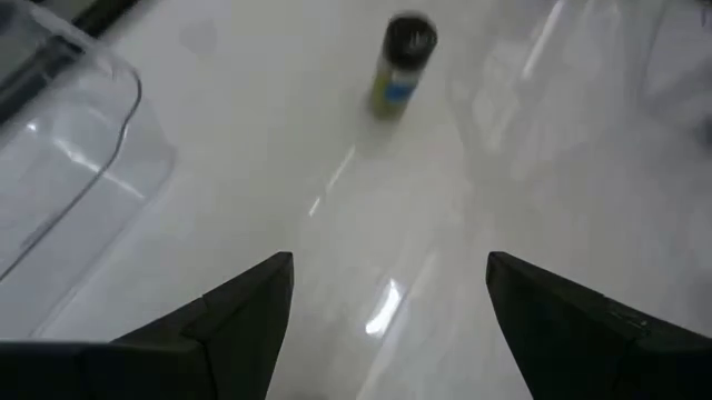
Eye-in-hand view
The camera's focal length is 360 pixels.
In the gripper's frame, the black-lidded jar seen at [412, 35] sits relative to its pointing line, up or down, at 0.085 metres up.
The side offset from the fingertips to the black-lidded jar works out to 0.033 metres to the right.
